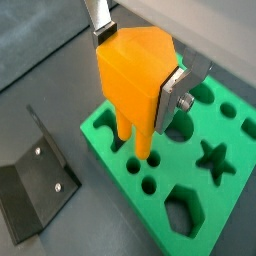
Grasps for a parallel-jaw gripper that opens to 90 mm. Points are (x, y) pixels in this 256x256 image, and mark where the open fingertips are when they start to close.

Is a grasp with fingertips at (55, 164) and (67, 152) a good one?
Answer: Yes

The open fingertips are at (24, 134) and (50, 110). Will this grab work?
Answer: No

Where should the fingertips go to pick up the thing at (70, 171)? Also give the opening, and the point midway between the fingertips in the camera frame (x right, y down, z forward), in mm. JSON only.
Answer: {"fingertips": [[49, 157], [63, 142]], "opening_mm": 30, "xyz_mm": [-122, 29, 277]}

